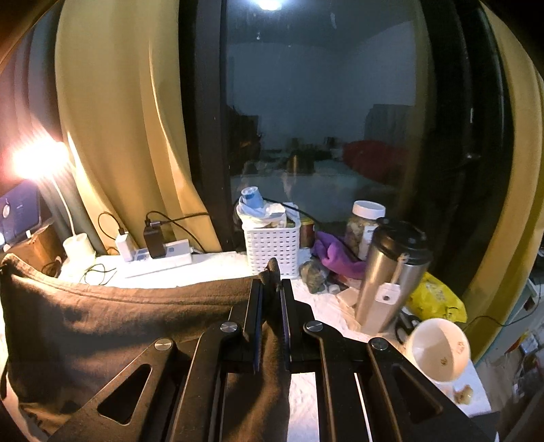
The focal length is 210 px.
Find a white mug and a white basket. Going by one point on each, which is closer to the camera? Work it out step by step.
White mug: pixel (431, 353), depth ~ 18.7 cm
White basket: pixel (265, 244), depth ~ 36.1 cm
Compare the depths: 18.7 < 36.1
Answer: white mug
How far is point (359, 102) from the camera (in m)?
0.430
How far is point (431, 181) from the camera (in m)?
0.597
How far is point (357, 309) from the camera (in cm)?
29.3
